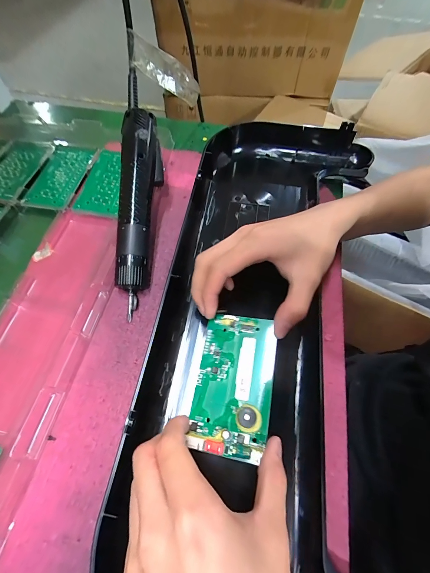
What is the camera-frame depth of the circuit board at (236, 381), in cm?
21.9
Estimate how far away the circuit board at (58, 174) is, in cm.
36.9
